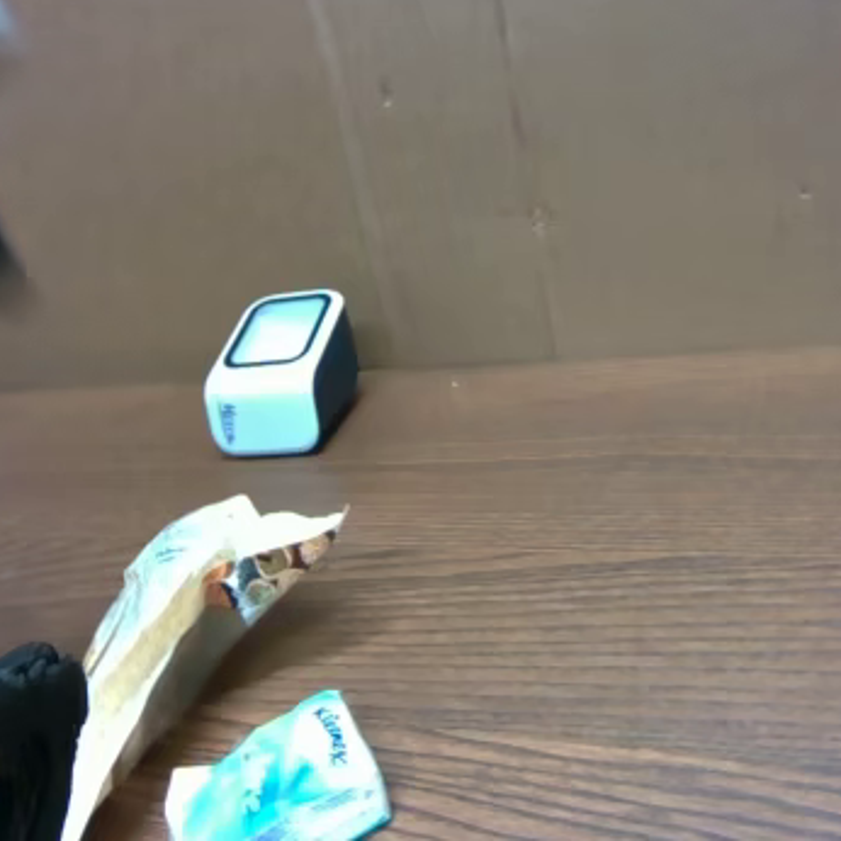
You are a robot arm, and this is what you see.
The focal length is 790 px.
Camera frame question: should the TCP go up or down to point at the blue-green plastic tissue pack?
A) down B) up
A
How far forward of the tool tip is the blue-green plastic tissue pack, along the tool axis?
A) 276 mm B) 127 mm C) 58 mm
B
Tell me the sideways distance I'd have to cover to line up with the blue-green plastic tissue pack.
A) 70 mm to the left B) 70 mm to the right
A
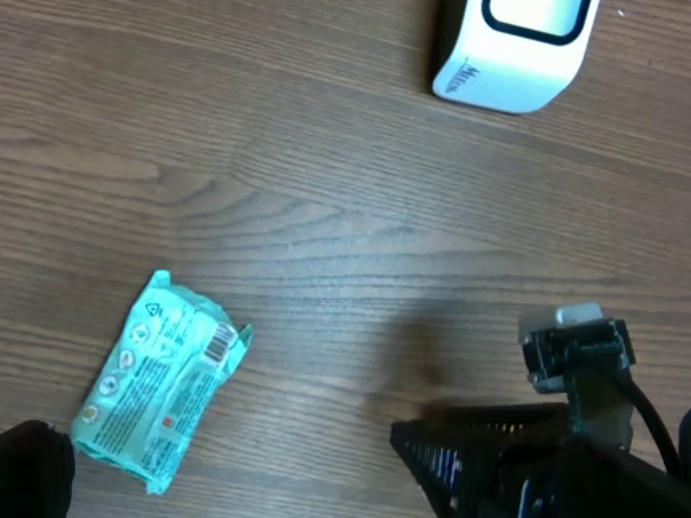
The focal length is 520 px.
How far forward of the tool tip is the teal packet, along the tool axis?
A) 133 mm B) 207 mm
B
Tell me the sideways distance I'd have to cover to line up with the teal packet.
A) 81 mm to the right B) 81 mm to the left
B
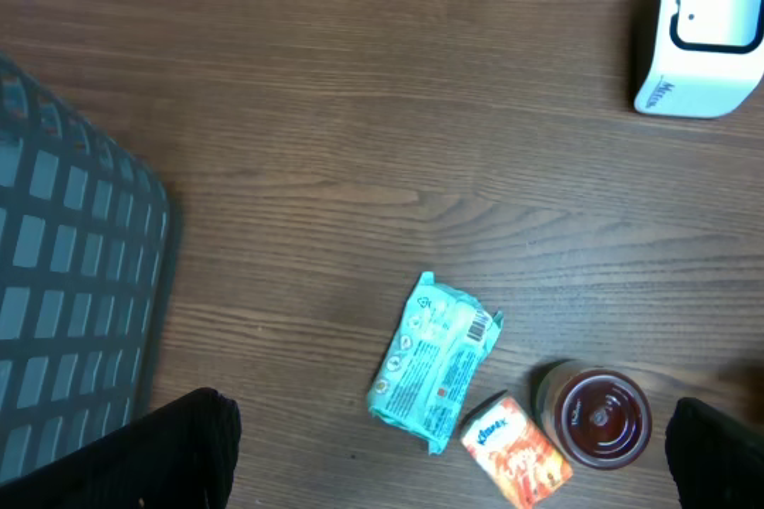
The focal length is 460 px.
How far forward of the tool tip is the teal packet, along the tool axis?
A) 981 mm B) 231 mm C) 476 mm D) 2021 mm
B
